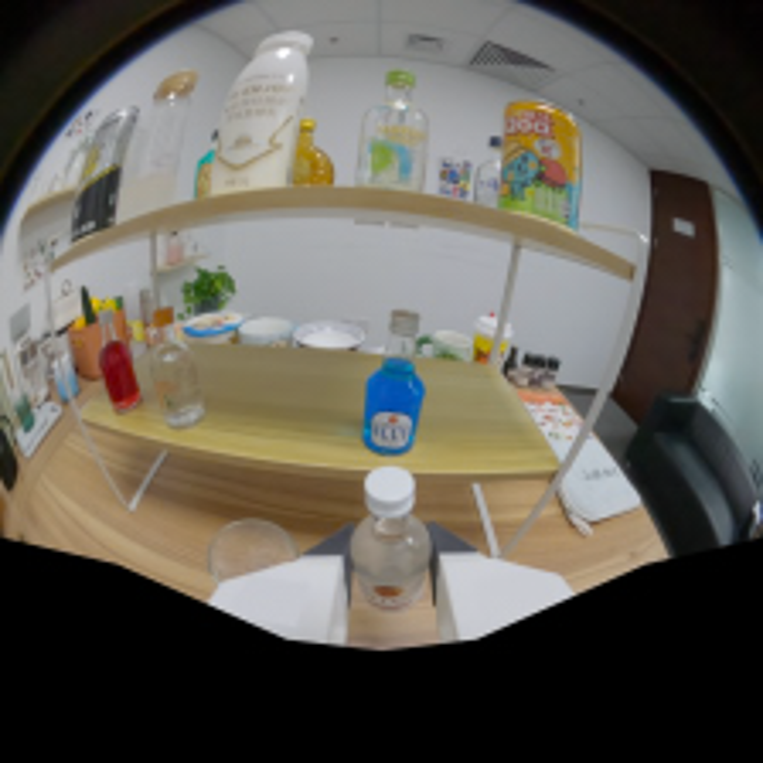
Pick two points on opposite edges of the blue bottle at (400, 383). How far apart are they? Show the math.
True size ≈ 3.3 cm
Opposite edges: (369, 383), (420, 383)
Apparent size = 420 − 369 = 51 px
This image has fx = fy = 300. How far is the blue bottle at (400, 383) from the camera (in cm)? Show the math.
Distance = focal length × true size / apparent size = 300 × 3.3 / 51 = 19.4 cm
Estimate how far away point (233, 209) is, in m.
0.11
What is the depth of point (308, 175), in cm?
20.8
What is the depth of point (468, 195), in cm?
159.3
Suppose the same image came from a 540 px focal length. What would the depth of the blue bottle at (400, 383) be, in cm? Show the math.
Distance = focal length × true size / apparent size = 540 × 3.3 / 51 = 34.9 cm
